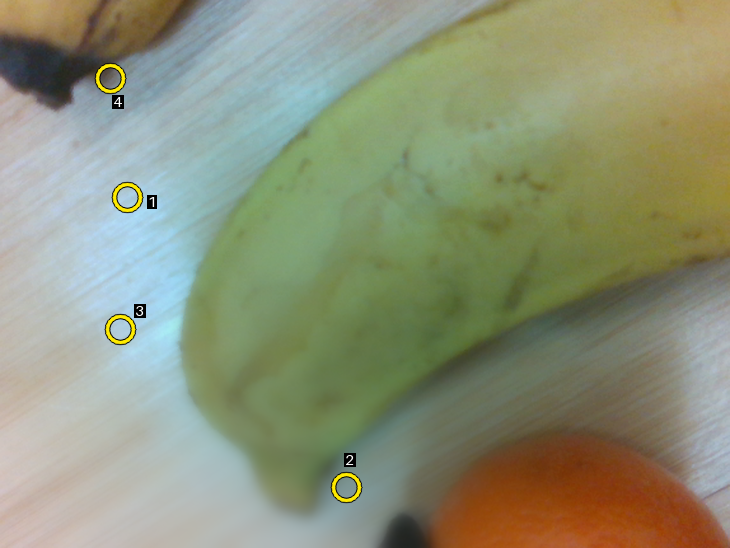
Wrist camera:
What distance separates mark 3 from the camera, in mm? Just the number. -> 125
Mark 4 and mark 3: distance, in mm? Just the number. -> 40
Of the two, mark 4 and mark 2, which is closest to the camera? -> mark 4
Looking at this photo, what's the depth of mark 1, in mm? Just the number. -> 118
